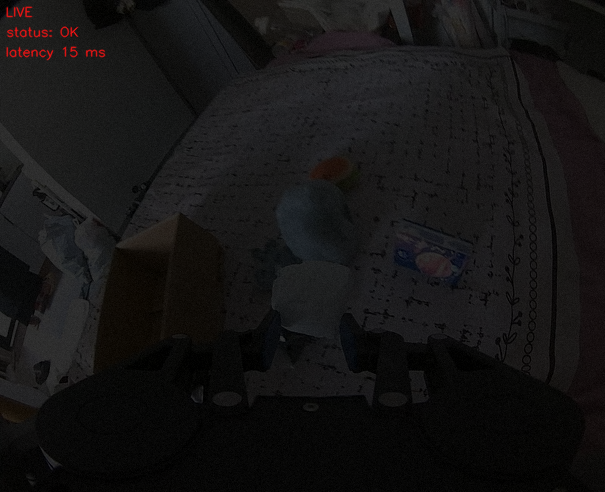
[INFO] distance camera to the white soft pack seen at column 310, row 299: 14.0cm
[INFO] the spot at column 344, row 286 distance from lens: 13.9cm
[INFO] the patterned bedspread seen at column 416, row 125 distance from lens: 37.3cm
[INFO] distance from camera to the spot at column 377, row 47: 58.9cm
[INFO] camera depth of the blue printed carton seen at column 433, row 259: 24.3cm
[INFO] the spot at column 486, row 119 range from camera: 34.3cm
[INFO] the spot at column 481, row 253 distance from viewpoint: 26.3cm
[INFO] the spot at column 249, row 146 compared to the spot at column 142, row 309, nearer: the spot at column 142, row 309
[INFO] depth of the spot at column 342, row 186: 33.9cm
